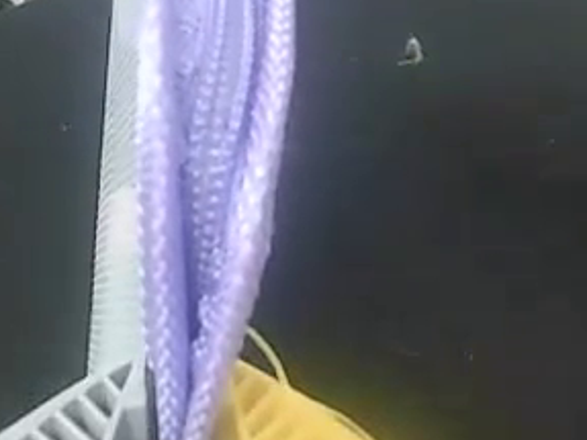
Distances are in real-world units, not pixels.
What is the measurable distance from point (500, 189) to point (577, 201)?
0.031 metres

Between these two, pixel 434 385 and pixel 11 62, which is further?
pixel 11 62

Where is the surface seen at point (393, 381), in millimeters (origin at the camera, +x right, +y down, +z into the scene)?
(35, 56, 325)

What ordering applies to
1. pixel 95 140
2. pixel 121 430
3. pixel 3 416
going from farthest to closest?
pixel 95 140 → pixel 3 416 → pixel 121 430

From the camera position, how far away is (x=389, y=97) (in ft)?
1.446

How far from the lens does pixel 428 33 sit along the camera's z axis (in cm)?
47.9

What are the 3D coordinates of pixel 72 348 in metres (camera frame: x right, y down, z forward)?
(-0.080, 0.046, 0.334)

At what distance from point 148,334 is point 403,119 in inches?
12.87

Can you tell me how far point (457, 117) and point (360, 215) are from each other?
0.081 m

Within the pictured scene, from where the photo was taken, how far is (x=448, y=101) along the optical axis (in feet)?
1.439

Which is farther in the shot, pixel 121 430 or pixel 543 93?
pixel 543 93

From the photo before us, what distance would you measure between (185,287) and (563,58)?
38.7cm

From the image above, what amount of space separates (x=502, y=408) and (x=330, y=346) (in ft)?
0.204

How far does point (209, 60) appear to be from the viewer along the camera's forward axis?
125 millimetres

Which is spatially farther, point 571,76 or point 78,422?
point 571,76

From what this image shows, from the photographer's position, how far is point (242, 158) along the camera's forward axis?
4.69 inches

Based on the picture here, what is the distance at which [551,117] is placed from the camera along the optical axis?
0.431 m

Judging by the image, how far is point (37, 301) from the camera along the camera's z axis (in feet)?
1.144

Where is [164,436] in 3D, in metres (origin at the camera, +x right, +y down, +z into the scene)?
(-0.016, 0.027, 0.114)

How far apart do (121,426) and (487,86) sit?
366 mm

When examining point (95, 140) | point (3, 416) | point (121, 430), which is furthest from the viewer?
point (95, 140)

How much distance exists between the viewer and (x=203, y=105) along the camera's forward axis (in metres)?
0.123

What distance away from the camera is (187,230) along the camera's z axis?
0.390 ft
